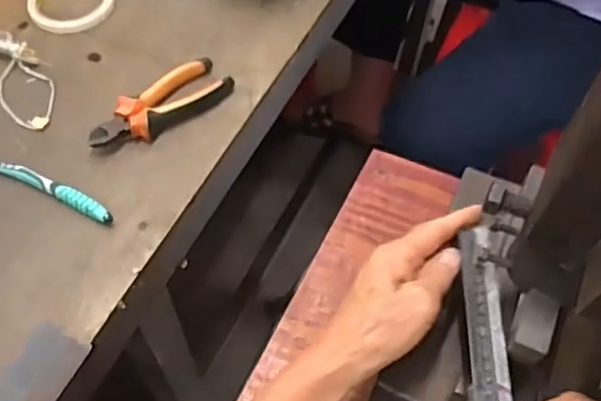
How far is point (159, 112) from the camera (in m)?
0.582
